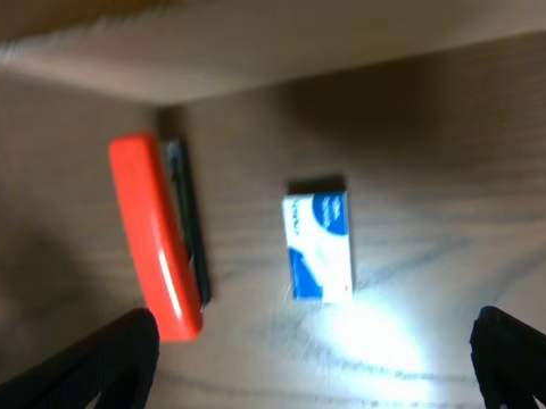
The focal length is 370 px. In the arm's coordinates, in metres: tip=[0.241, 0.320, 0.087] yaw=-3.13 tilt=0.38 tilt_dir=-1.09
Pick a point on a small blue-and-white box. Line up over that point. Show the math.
Small blue-and-white box: pixel (320, 244)
Going straight down, the gripper lands at: (342, 260)
Gap right in the picture ≈ -0.011 m
Gap up in the picture ≈ 0.007 m
Picture right, in the arm's axes = (cos(yaw), sin(yaw)) = (cos(-3.13), sin(-3.13)) = (-1.000, -0.012)
Picture up, in the arm's axes = (-sin(yaw), cos(yaw)) = (0.012, -1.000)
Move = gap right × picture right + gap up × picture up = -0.011 × (-1.000, -0.012) + 0.007 × (0.012, -1.000) = (0.011, -0.007) m
Goal = tip + move = (0.241, 0.320) + (0.011, -0.007) = (0.252, 0.313) m
Distance to move = √(0.011² + (-0.007)²) = 0.013 m
Lined up already (within 0.02 m)? 0.013 < 0.02, so yes
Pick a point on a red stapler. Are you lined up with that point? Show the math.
Red stapler: pixel (155, 233)
Going straight down, the gripper lands at: (342, 260)
Gap right in the picture ≈ -0.082 m
Gap up in the picture ≈ 0.014 m
Picture right, in the arm's axes = (cos(yaw), sin(yaw)) = (cos(-3.13), sin(-3.13)) = (-1.000, -0.012)
Picture up, in the arm's axes = (-sin(yaw), cos(yaw)) = (0.012, -1.000)
Move = gap right × picture right + gap up × picture up = -0.082 × (-1.000, -0.012) + 0.014 × (0.012, -1.000) = (0.082, -0.013) m
Goal = tip + move = (0.241, 0.320) + (0.082, -0.013) = (0.323, 0.307) m
Distance to move = √(0.082² + (-0.013)²) = 0.083 m
Lined up (within 0.02 m)? 0.083 ≥ 0.02, so no
